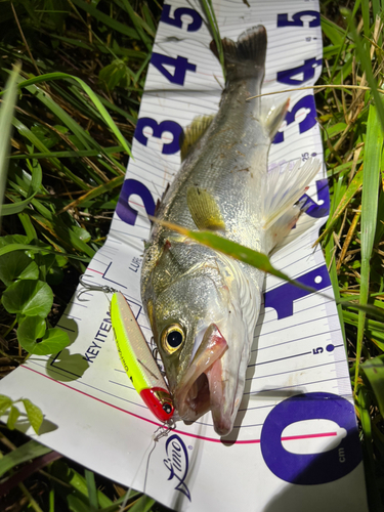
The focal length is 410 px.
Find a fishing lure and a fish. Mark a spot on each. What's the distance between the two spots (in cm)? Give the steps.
Fishing lure: at (139, 359), depth ~ 29.8 cm
Fish: at (227, 209), depth ~ 34.6 cm
Gap across the image ~ 13.4 cm
Depth gap = 34.6 - 29.8 = 4.8 cm
Total distance = sqrt(gap across the image**2 + depth gap**2) = sqrt(13.4**2 + 4.8**2) = 14.2 cm
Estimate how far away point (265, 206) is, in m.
0.37
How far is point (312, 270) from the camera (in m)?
0.34
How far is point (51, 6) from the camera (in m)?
0.42
